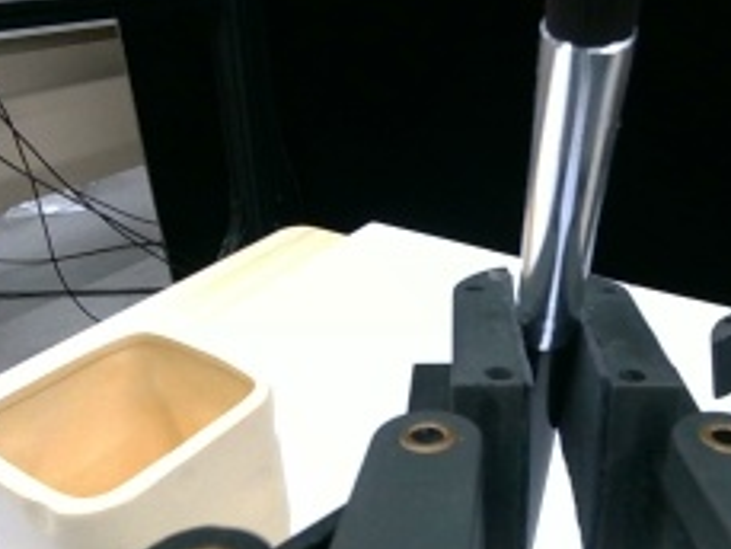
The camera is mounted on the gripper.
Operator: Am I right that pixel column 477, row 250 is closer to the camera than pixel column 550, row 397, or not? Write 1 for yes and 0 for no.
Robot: 0
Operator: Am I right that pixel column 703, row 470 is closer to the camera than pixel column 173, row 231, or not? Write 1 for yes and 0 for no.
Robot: 1
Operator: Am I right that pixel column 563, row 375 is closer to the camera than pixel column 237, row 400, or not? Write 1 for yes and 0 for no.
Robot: 1
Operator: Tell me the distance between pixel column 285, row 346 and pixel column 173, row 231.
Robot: 46.6 in
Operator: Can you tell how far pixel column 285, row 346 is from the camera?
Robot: 19.0 in
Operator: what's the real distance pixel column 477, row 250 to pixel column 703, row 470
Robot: 21.3 in
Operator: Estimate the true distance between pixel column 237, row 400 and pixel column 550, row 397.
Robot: 7.7 in
